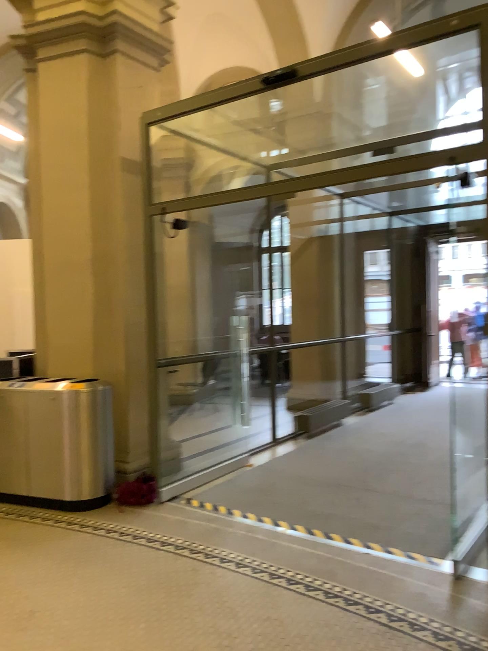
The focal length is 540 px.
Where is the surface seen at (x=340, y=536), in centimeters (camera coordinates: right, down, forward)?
(66, 146, 372)

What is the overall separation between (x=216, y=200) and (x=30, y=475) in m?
2.71

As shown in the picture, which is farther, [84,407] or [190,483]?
[190,483]

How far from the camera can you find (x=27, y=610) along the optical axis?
114 inches

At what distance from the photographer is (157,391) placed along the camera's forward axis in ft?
15.5

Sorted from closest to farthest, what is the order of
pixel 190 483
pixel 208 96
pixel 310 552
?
pixel 310 552 < pixel 208 96 < pixel 190 483

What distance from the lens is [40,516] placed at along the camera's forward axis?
4.22 meters

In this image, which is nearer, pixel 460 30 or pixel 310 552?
pixel 460 30

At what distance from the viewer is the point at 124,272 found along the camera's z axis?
16.3 ft

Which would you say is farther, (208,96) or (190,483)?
(190,483)

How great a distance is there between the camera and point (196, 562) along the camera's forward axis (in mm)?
3371

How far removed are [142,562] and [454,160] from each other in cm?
310

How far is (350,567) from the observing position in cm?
326

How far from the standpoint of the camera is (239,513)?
417 centimetres

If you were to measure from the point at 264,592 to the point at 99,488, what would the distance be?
1.96 meters

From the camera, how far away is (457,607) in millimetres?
2832

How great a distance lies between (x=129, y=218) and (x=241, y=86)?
5.16 ft

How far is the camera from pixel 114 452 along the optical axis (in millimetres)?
4945

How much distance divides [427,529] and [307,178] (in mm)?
2590

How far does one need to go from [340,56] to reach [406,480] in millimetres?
3446

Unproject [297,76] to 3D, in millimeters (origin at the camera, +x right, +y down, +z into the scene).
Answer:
(367, -1733, 3801)

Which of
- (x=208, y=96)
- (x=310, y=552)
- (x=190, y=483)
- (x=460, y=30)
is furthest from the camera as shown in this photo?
(x=190, y=483)

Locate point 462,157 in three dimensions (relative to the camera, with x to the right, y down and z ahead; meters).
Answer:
(1.27, -0.97, 3.16)
